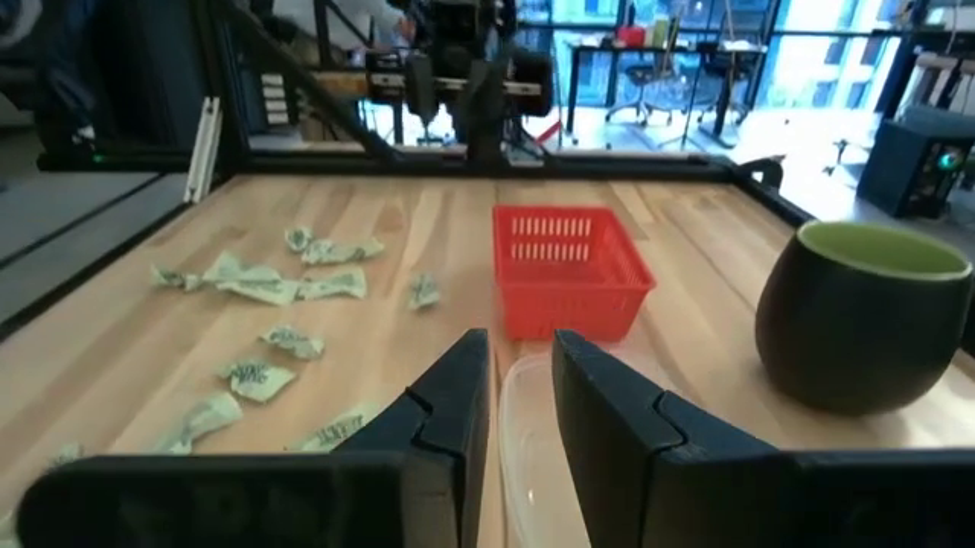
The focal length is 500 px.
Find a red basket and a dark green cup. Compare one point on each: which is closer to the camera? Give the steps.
Red basket: pixel (572, 271), depth ≈ 47.1 cm
Dark green cup: pixel (867, 311), depth ≈ 26.8 cm
Depths: 26.8 < 47.1
Closer: dark green cup
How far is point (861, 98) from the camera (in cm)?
380.9
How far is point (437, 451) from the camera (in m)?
0.06
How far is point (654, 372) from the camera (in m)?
0.35
